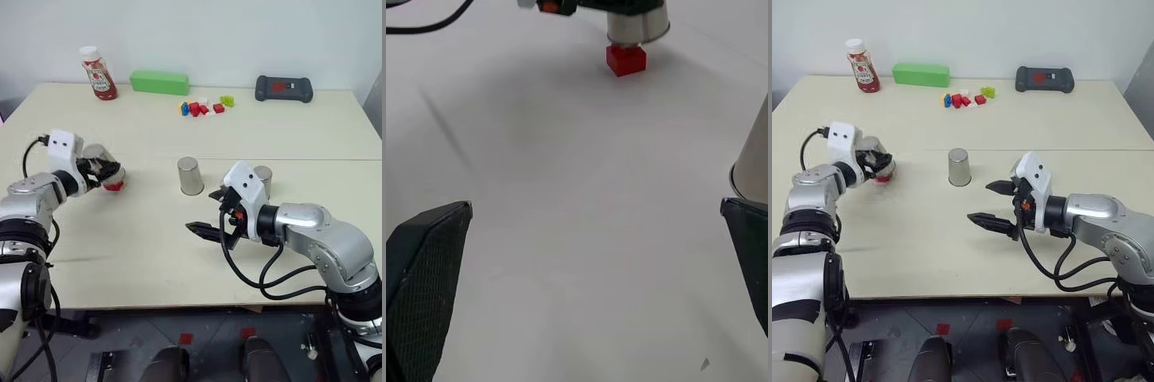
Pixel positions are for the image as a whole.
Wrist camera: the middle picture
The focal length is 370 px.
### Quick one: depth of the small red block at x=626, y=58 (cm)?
35.8 cm

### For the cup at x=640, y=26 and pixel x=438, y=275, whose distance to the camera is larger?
The cup at x=640, y=26

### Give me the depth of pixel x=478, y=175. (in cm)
29.7 cm

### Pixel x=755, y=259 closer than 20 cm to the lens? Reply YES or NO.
YES

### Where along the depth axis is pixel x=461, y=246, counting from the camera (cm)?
9.5 cm

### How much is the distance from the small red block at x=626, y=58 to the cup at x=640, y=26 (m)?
0.031 m

